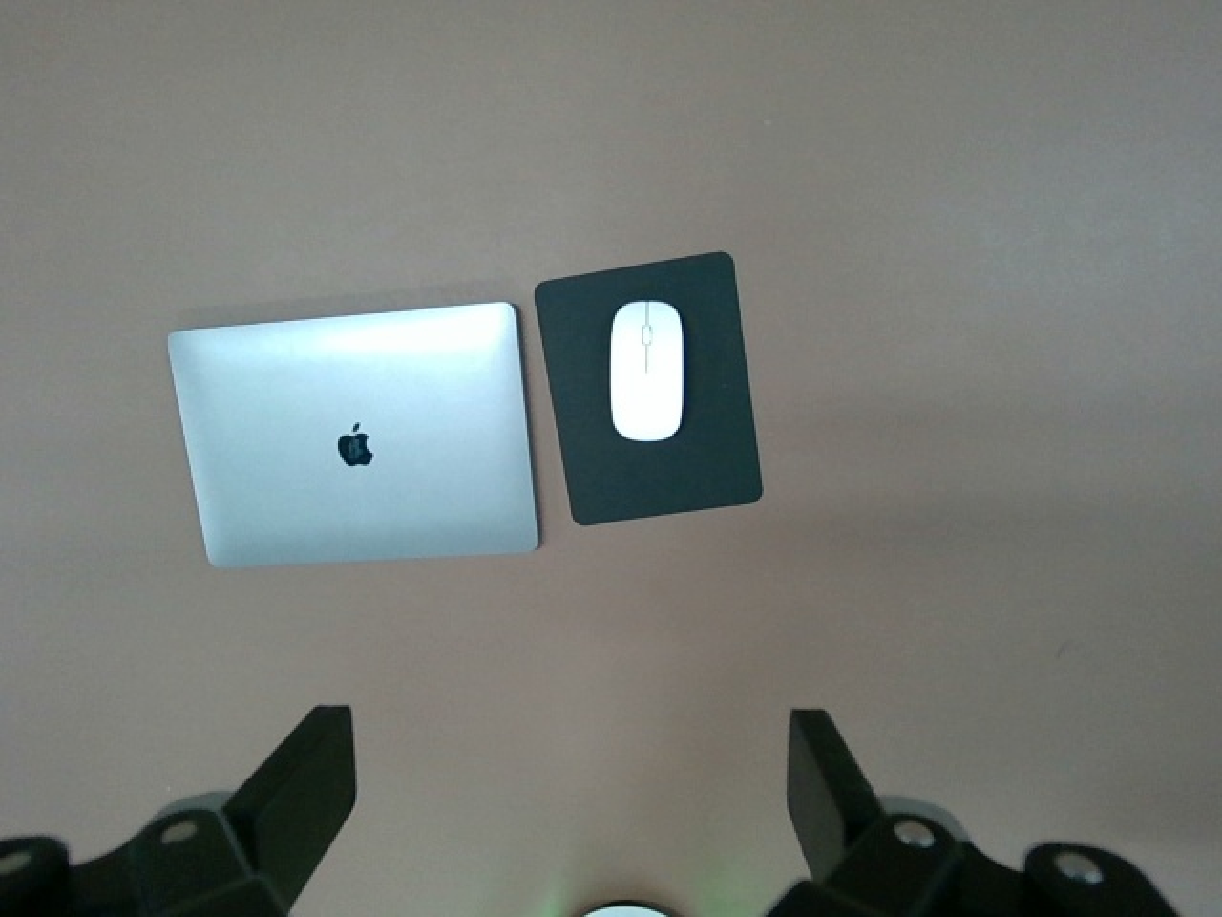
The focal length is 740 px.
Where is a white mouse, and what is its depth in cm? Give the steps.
Pixel: (646, 329)
Edges: (646, 302), (646, 440)
Apparent size = 440 - 302 = 138 px
Real size ≈ 11.0 cm
Distance from the camera = focal length × real size / apparent size = 740 × 11.0 / 138 = 59.0 cm
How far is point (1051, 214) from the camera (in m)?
0.570
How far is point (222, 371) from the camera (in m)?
0.623
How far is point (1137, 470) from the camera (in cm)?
60.2
